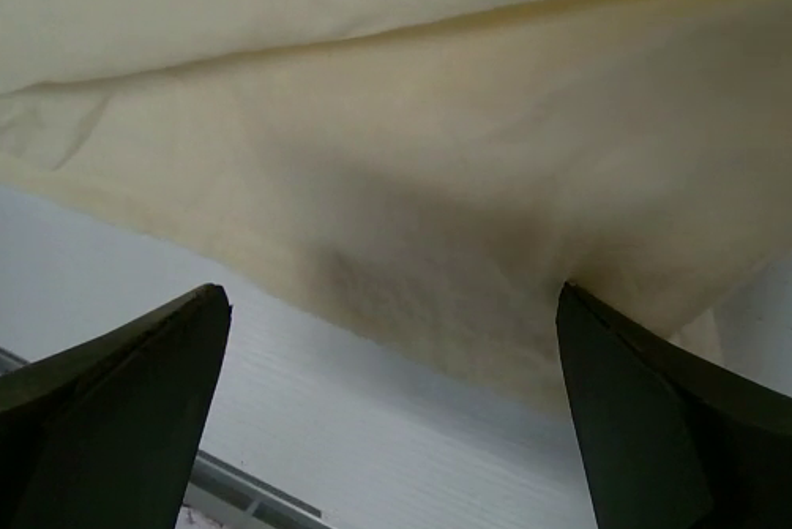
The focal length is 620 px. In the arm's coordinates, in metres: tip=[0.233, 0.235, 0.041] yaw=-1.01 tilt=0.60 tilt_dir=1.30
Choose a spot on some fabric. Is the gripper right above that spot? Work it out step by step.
Fabric: pixel (437, 81)
Where the gripper would land: (434, 255)
Offset right in the picture ≈ 0.001 m
Offset up in the picture ≈ 0.048 m
Picture right, in the arm's axes = (cos(yaw), sin(yaw)) = (cos(-1.01), sin(-1.01)) = (0.532, -0.847)
Picture up, in the arm's axes = (-sin(yaw), cos(yaw)) = (0.847, 0.532)
Move = offset right * picture right + offset up * picture up = 0.001 * (0.532, -0.847) + 0.048 * (0.847, 0.532) = (0.041, 0.025) m
Target = tip + move = (0.233, 0.235) + (0.041, 0.025) = (0.274, 0.260) m
Distance to move = sqrt(0.041^2 + 0.025^2) = 0.048 m
Lined up (within 0.02 m)? 0.048 >= 0.02, so no
